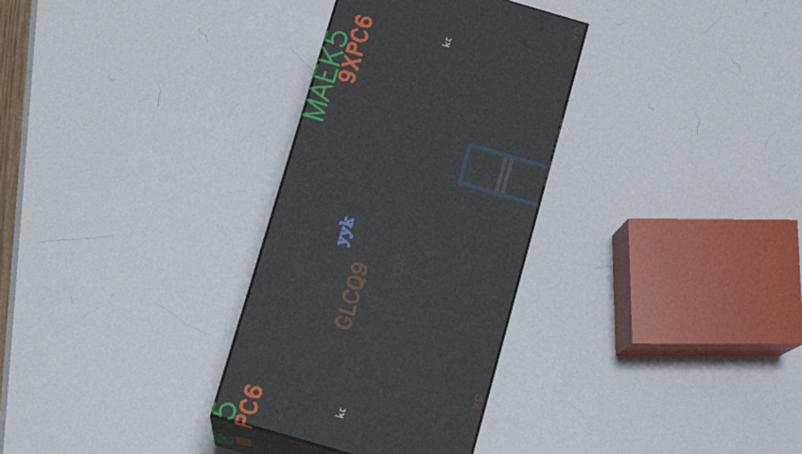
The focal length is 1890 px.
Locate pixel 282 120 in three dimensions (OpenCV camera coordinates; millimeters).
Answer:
(-35, -31, 550)

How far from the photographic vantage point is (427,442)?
45.5 centimetres

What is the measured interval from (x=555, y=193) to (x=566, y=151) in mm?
13

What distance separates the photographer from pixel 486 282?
1.525 ft

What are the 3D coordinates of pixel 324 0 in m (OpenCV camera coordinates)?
(-0.022, -0.067, 0.558)

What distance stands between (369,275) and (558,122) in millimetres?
62

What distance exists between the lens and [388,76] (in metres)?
0.47

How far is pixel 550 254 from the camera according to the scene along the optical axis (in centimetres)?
54.8

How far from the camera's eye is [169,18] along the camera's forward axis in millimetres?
553

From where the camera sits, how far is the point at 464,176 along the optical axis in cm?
47.0

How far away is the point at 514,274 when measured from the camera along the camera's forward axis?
466mm

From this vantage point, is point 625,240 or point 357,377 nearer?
point 357,377

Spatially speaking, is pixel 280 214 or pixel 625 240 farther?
pixel 625 240

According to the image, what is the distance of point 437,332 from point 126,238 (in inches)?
4.68

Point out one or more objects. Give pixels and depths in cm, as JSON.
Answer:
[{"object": "block", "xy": [706, 287], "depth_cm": 52.4}]

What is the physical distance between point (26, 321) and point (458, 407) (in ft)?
0.46

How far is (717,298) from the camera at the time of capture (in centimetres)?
52.4

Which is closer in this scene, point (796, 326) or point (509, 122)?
point (509, 122)
